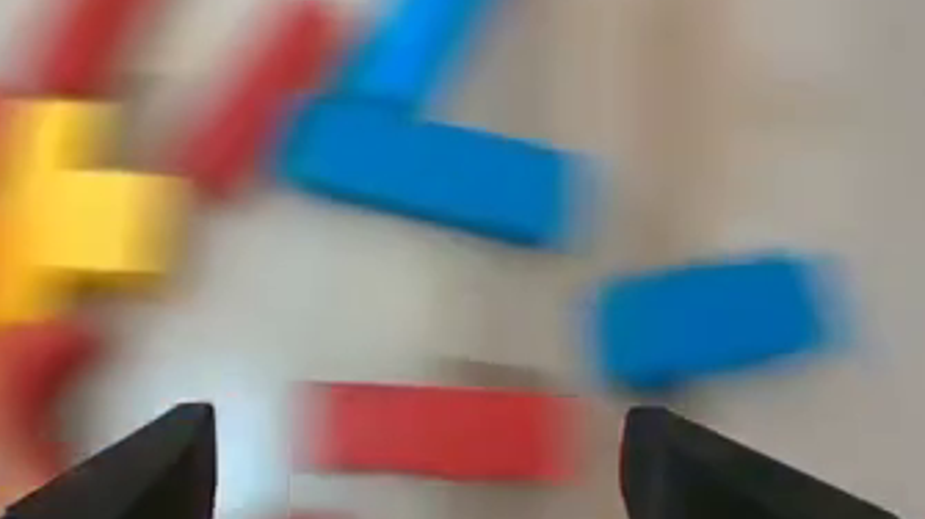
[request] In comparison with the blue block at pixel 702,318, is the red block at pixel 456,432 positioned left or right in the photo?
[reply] left
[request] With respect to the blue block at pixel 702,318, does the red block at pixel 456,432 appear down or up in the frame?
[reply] down
